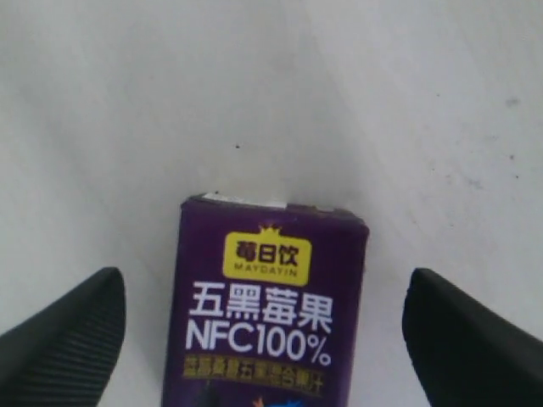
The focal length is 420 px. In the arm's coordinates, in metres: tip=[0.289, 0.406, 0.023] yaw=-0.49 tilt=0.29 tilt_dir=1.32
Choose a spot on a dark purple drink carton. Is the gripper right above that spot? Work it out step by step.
Dark purple drink carton: pixel (266, 305)
Spot straight below the gripper: (267, 296)
Gap right in the picture: about 0.000 m
Gap up in the picture: about 0.001 m
Picture right, in the arm's axes = (cos(yaw), sin(yaw)) = (cos(-0.49), sin(-0.49)) = (0.882, -0.471)
Picture up, in the arm's axes = (-sin(yaw), cos(yaw)) = (0.471, 0.882)
Move = gap right * picture right + gap up * picture up = 0.000 * (0.882, -0.471) + 0.001 * (0.471, 0.882) = (0.000, 0.001) m
Target = tip + move = (0.289, 0.406) + (0.000, 0.001) = (0.289, 0.407) m
Length of the move = sqrt(0.000^2 + 0.001^2) = 0.001 m
Lined up (within 0.02 m)? 0.001 < 0.02, so yes
